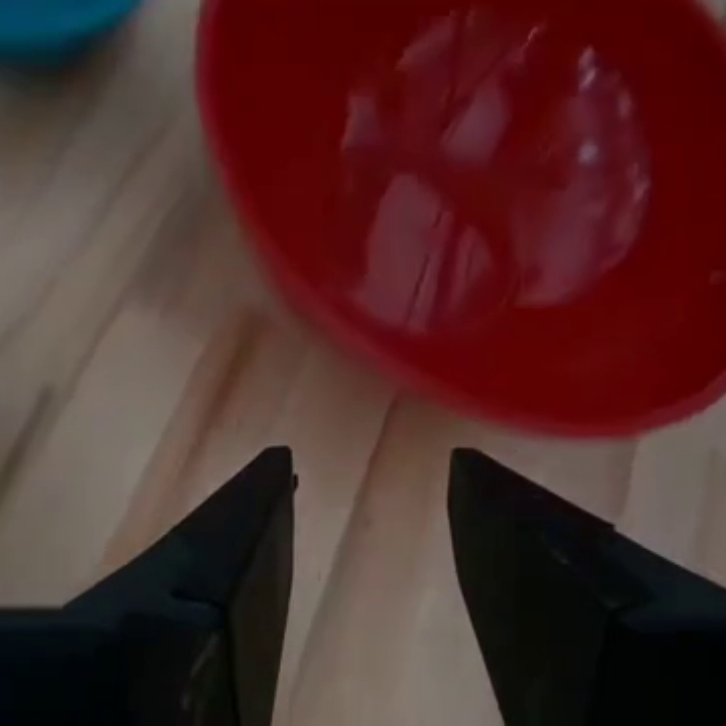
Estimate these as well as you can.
**Tapping the blue bowl near (x=13, y=33) on its right edge sends it which way, toward the centre or away from the centre of the image?
[A] away from the centre [B] toward the centre**
[A]

**Which way should the red bowl near (x=503, y=160) slide to get closer to the centre of the photo, right or left?
[A] right [B] left**
[B]

